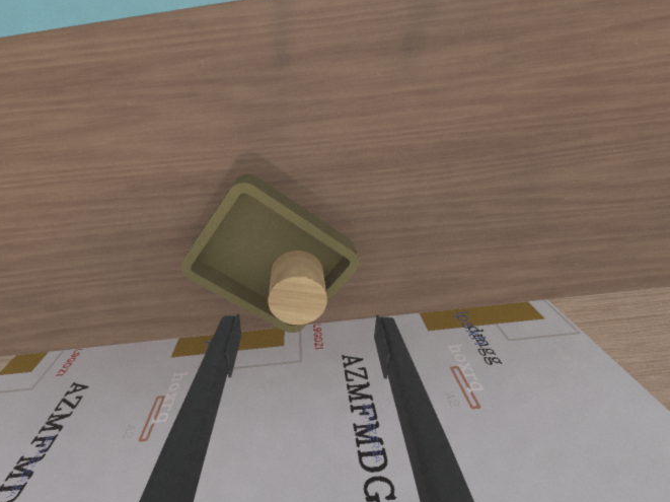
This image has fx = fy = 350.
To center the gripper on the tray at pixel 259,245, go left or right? Left.
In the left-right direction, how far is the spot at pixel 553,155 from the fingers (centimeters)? 16.9 centimeters to the right.
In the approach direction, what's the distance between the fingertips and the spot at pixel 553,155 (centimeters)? Roughly 12.9 centimeters.
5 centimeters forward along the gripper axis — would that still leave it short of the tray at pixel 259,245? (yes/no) Yes.
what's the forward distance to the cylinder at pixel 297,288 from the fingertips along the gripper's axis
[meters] Roughly 0.083 meters.
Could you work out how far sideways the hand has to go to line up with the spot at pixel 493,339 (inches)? 9.5 inches to the right.
